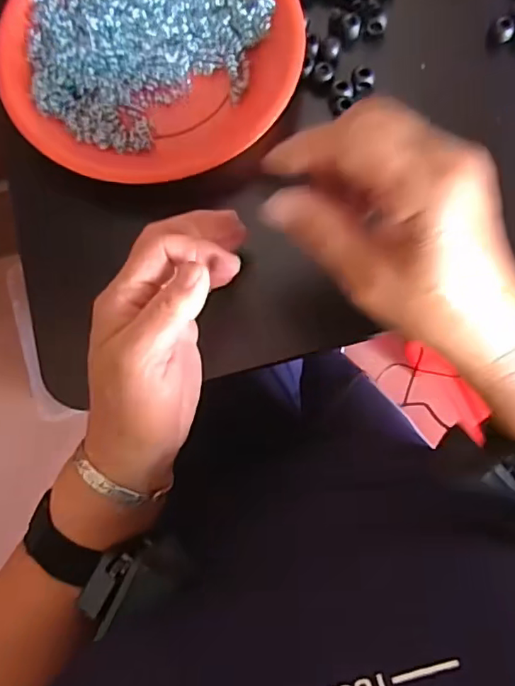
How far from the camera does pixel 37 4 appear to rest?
14.19 inches

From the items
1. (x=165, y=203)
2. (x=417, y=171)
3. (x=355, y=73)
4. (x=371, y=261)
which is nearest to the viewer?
(x=417, y=171)

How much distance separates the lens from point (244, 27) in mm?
357

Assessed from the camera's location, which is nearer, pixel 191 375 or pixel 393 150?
pixel 393 150

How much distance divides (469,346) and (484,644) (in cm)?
13.7

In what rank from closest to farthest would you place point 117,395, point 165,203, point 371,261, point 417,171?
point 417,171 → point 371,261 → point 117,395 → point 165,203

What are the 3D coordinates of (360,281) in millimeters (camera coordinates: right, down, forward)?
(45, -27, 232)

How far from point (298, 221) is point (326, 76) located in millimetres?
171

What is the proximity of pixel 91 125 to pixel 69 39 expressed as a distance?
0.201ft

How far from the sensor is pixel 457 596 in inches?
10.31

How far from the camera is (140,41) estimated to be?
361 millimetres

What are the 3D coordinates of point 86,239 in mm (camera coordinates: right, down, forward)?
(-129, -79, 412)

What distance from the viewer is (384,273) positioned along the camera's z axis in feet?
0.735

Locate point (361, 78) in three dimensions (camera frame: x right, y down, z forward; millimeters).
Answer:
(69, -176, 353)

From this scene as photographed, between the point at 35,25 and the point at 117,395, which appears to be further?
the point at 35,25

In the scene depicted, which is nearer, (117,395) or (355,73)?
(117,395)

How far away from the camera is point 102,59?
0.359 m

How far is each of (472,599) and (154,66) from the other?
1.206ft

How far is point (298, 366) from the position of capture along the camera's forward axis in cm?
52.6

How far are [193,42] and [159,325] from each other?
0.220 meters

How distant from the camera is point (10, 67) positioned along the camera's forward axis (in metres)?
0.352

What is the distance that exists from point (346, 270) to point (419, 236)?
0.036 metres

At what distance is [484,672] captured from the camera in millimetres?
242
